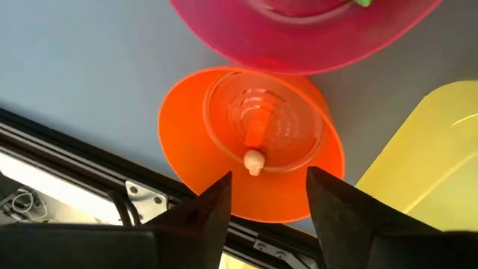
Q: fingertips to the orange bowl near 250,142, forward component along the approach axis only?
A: ~0.087 m
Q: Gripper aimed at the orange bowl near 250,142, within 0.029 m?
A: yes
